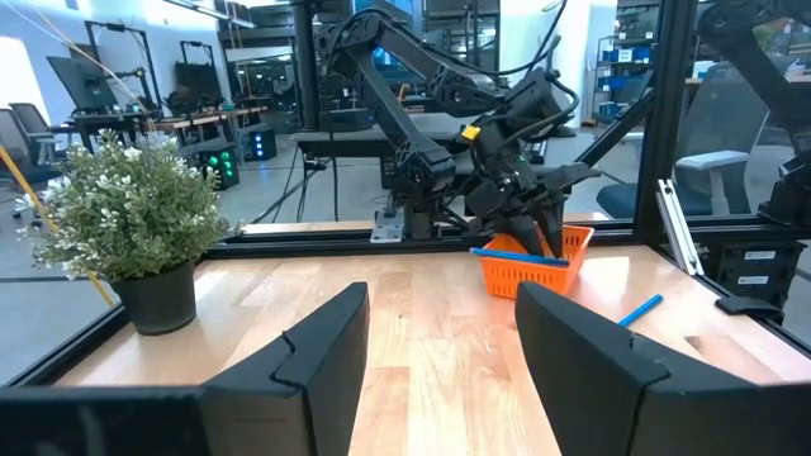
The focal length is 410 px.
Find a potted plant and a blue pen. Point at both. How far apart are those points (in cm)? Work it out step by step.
Potted plant: at (131, 203), depth: about 38.1 cm
Blue pen: at (654, 299), depth: about 48.4 cm
Offset in the image plane: about 56.2 cm
Depth offset = 48.4 - 38.1 = 10.3 cm
Straight-line distance = sqrt(offset in the image plane^2 + depth offset^2) = sqrt(56.2^2 + 10.3^2) = 57.1 cm
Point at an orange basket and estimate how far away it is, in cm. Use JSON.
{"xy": [508, 272], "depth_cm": 49.8}
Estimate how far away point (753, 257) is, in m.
0.641
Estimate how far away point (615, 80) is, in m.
4.433
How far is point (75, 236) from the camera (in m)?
0.375
